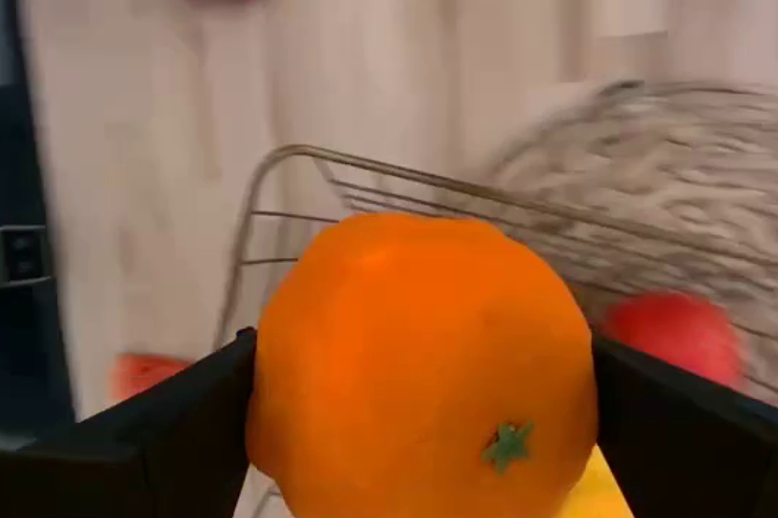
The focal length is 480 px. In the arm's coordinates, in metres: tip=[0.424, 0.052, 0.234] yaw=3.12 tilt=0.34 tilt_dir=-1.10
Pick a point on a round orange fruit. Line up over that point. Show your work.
Round orange fruit: pixel (422, 366)
Spot straight below the gripper: (430, 346)
Gap right in the picture ≈ 0.001 m
Gap up in the picture ≈ 0.004 m
Picture right, in the arm's axes = (cos(yaw), sin(yaw)) = (cos(3.12), sin(3.12)) = (-1.000, 0.022)
Picture up, in the arm's axes = (-sin(yaw), cos(yaw)) = (-0.022, -1.000)
Move = gap right × picture right + gap up × picture up = 0.001 × (-1.000, 0.022) + 0.004 × (-0.022, -1.000) = (-0.001, -0.004) m
Target = tip + move = (0.424, 0.052) + (-0.001, -0.004) = (0.423, 0.048) m
Length of the move = √((-0.001)² + (-0.004)²) = 0.004 m
Lined up before the move (within 0.02 m)? 0.004 < 0.02, so yes
